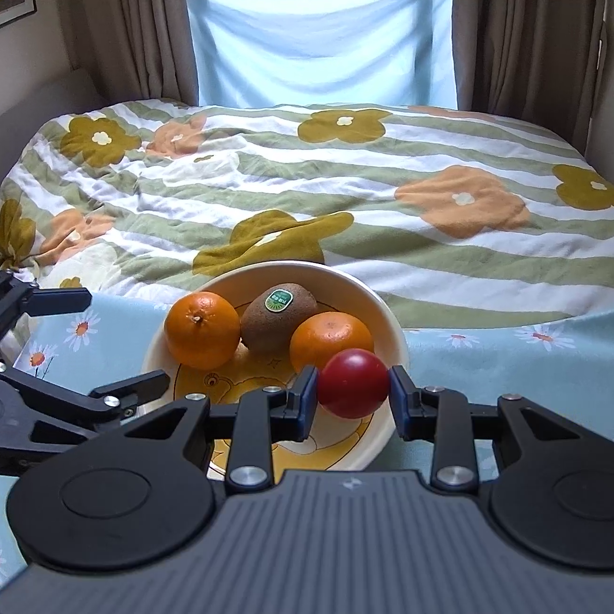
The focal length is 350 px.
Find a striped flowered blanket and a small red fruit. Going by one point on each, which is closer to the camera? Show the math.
Striped flowered blanket: pixel (473, 220), depth ~ 65.2 cm
Small red fruit: pixel (353, 382), depth ~ 12.9 cm
Depths: 12.9 < 65.2
Closer to the camera: small red fruit
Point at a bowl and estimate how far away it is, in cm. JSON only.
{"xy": [340, 444], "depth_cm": 22.0}
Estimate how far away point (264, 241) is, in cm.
63.1
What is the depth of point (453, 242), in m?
0.621
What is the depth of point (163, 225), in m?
0.730
